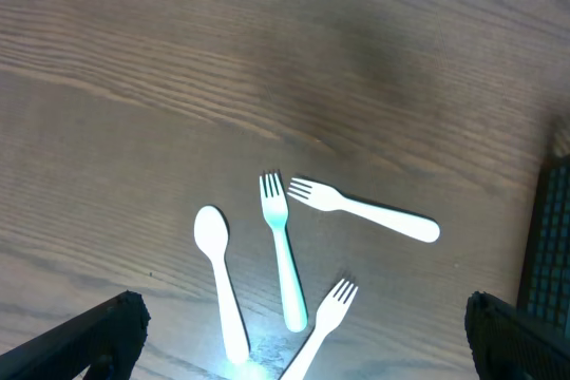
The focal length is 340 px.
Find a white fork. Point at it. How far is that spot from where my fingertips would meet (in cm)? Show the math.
Where the fingertips would meet: at (299, 311), depth ≈ 9.5 cm
White fork: at (310, 191), depth ≈ 36.1 cm
Ahead = object depth - fingertip depth = 36.1 - 9.5 = 26.6 cm
Right of the fingertips ≈ 0.9 cm
Down from the fingertips ≈ -3.2 cm
Distance = √(ahead² + right² + down²) = √(26.6² + 0.9² + (-3.2)²) = 26.8 cm
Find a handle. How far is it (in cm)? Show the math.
Pixel: (291, 290)
Opposite edges: (281, 229), (298, 331)
Span in pixels = √((298 - 281)² + (331 - 229)²) = 103 px
Physical span ≈ 10.3 cm
Depth = focal length × physical span / span in pixels = 340 × 10.3 / 103 = 34.0 cm
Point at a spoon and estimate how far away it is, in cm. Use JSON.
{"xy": [211, 236], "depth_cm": 35.5}
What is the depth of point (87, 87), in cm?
38.2
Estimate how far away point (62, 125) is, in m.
0.376
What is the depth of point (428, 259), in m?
0.352
